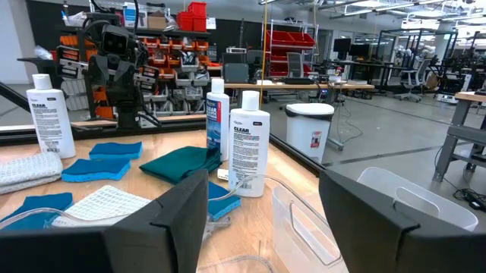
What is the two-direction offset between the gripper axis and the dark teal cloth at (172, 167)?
left: 15.0 centimeters / down: 16.5 centimeters
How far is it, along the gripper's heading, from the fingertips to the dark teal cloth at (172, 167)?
32.9 centimeters
